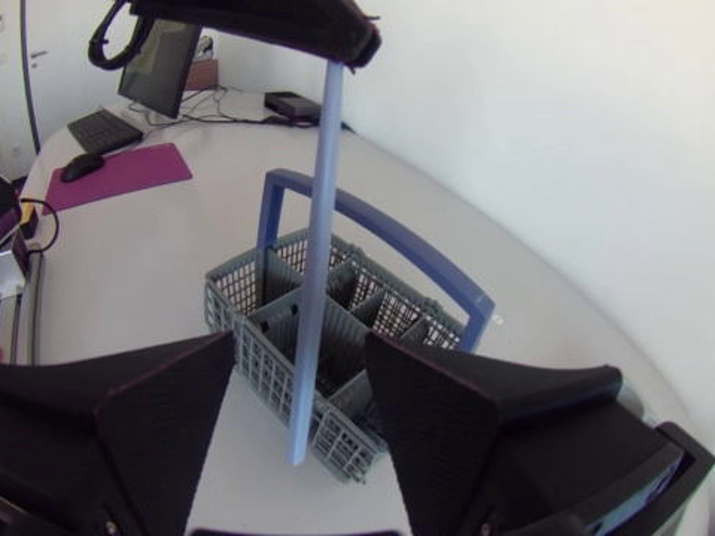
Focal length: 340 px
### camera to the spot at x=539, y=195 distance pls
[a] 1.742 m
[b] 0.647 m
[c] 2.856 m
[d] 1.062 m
b

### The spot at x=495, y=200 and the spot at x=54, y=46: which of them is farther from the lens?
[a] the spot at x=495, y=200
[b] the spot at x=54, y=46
b

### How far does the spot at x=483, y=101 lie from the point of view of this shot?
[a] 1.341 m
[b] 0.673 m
b

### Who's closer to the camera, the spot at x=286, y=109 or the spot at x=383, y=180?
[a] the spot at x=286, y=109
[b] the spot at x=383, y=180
b

